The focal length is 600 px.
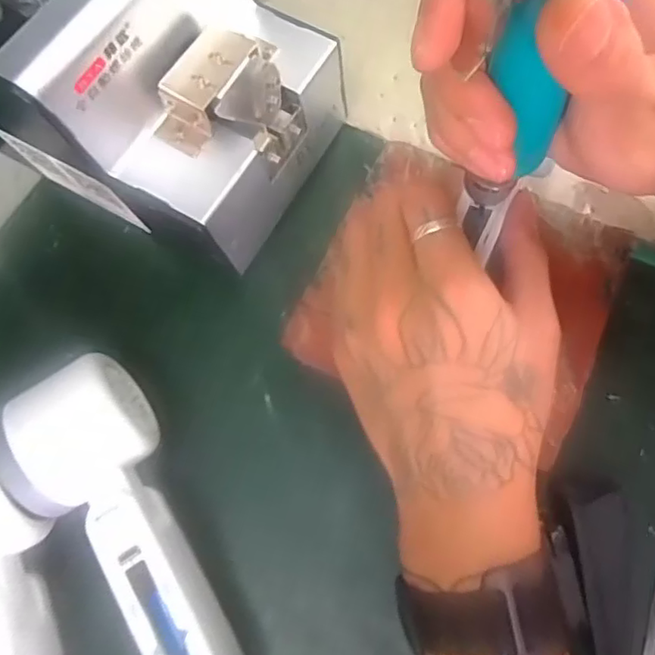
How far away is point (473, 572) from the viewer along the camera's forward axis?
0.238m

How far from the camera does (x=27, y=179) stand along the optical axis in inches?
15.22

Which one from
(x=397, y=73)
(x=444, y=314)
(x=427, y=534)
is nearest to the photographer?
(x=444, y=314)

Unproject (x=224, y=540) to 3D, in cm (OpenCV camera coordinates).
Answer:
(-4.7, 10.0, 32.6)

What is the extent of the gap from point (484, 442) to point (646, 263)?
0.169 meters

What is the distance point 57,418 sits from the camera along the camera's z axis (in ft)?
0.979

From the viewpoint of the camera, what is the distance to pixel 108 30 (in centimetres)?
24.7

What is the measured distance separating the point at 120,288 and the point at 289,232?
4.02 inches

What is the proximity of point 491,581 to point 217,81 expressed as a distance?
0.787 ft

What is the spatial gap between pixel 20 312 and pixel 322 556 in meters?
0.212

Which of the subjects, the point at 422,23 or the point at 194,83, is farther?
the point at 194,83

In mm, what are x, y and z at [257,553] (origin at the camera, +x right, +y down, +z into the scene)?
(-31, 107, 326)

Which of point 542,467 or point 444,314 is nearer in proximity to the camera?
point 444,314

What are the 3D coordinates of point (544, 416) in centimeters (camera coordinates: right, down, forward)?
(8.9, 3.5, 24.3)

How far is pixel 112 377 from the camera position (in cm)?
32.5

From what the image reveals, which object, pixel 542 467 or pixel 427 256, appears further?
pixel 542 467

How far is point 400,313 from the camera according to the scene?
0.768 feet

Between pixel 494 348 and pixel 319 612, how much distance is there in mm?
168

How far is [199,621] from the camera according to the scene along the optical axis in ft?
0.957

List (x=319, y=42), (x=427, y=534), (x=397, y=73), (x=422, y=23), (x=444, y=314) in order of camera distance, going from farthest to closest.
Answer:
(x=397, y=73) > (x=319, y=42) > (x=427, y=534) > (x=444, y=314) > (x=422, y=23)

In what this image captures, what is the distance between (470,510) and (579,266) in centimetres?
13.7

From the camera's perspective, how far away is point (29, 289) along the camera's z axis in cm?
37.1

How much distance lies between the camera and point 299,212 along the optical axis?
377 mm
